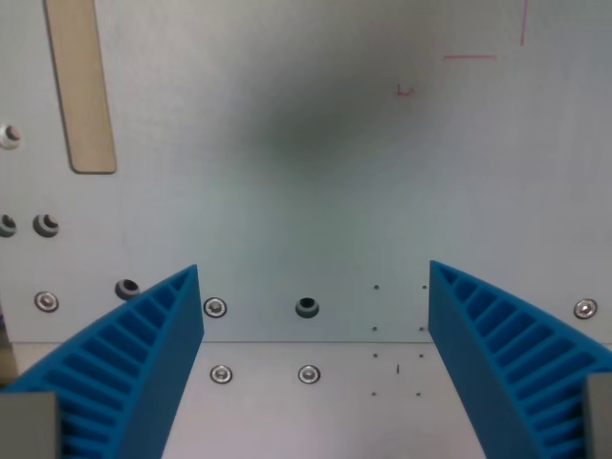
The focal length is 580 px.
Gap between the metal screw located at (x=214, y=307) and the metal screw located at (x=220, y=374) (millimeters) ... 45
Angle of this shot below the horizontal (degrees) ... 68
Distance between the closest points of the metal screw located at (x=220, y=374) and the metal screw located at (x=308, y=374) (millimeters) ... 54
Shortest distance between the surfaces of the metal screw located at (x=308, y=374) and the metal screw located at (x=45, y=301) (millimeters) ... 192
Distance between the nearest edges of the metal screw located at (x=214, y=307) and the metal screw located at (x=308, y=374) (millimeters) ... 77
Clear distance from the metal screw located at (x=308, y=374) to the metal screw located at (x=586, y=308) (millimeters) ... 203
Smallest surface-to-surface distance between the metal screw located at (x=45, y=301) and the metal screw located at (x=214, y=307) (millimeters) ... 110
